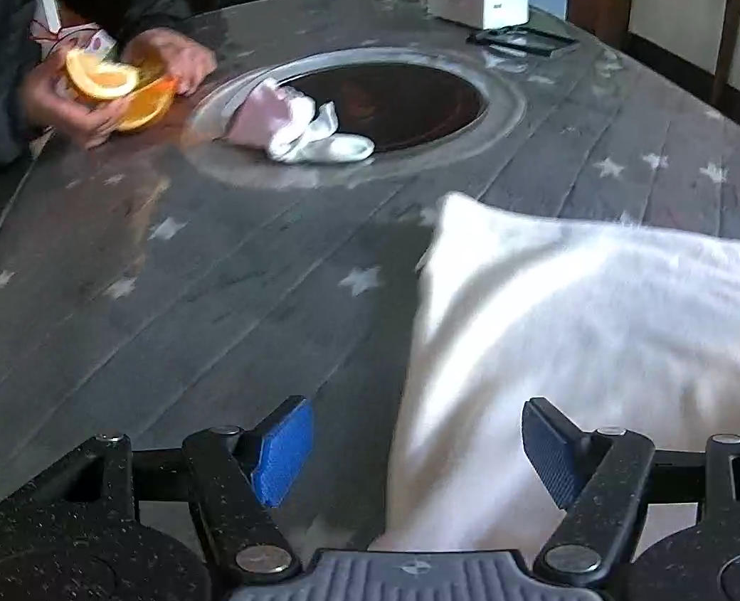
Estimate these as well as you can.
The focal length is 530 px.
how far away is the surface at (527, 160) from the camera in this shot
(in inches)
~14.4 inches

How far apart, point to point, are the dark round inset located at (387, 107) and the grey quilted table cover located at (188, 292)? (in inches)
~10.5 inches

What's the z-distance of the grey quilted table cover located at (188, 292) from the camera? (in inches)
~11.5 inches

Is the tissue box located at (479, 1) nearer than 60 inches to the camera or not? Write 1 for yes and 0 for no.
1

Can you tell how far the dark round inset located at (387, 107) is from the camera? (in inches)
~18.1 inches

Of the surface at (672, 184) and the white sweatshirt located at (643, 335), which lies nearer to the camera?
the white sweatshirt located at (643, 335)

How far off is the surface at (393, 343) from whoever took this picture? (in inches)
~9.9 inches

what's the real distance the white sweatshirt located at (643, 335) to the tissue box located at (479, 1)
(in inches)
~20.8 inches

